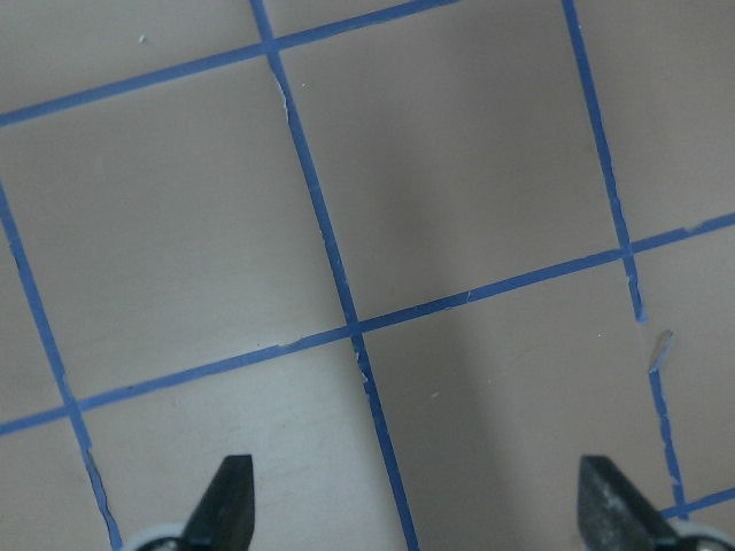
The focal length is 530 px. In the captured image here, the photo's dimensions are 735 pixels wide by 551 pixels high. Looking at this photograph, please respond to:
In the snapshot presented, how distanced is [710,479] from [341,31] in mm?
509

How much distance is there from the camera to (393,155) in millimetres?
437

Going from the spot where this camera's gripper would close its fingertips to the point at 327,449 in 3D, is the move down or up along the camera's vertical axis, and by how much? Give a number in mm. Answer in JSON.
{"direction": "down", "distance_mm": 91}

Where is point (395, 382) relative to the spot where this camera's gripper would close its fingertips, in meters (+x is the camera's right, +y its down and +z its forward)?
(0.008, 0.034, 0.292)

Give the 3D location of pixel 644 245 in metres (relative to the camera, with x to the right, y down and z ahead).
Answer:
(0.235, -0.025, 0.458)

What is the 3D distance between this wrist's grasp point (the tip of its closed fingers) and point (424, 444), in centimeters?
31.3

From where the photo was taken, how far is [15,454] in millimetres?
435

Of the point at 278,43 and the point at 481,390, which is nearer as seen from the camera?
the point at 278,43

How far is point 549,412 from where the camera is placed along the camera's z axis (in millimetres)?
464

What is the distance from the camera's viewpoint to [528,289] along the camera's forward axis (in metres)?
0.45

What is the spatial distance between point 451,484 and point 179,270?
295 mm

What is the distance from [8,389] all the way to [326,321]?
0.26m

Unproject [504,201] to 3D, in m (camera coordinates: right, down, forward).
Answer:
(0.111, -0.061, 0.447)

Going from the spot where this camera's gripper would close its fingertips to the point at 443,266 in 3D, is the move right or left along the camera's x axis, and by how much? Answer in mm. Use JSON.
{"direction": "right", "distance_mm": 48}

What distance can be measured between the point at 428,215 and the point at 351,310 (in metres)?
0.10

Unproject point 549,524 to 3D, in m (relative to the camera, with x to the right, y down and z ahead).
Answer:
(0.158, 0.223, 0.473)

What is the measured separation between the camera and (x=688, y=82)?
1.475ft

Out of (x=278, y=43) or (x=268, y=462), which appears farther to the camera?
(x=268, y=462)

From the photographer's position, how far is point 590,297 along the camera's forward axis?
1.505 ft

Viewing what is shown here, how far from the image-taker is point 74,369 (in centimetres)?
43.3

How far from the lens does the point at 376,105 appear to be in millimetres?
432

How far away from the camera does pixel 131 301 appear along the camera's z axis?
0.43 metres

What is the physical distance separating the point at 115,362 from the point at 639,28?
0.52m

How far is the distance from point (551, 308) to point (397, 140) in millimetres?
194
